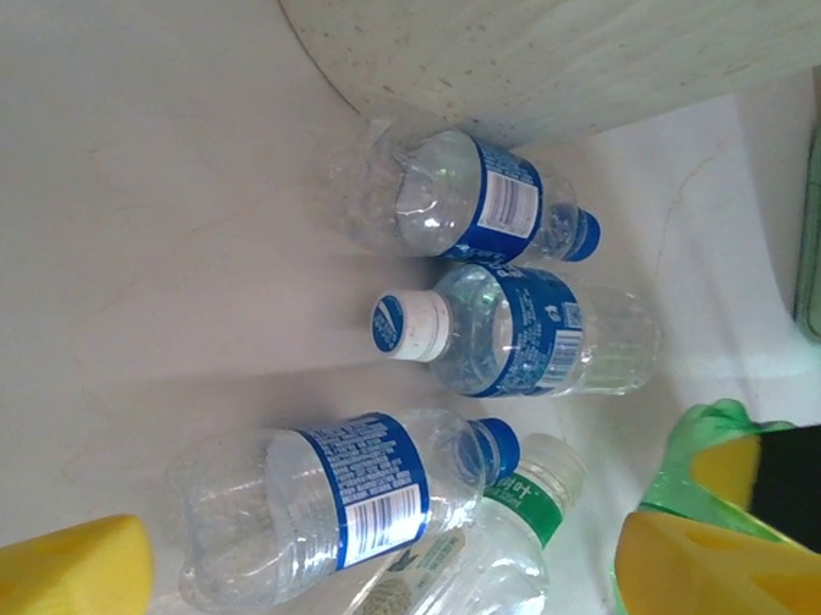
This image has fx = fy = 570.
To grasp the green bottle, the jaws have to slide right.
Along where the gripper points, the separation between its tips and the green bottle is 16.9 cm.
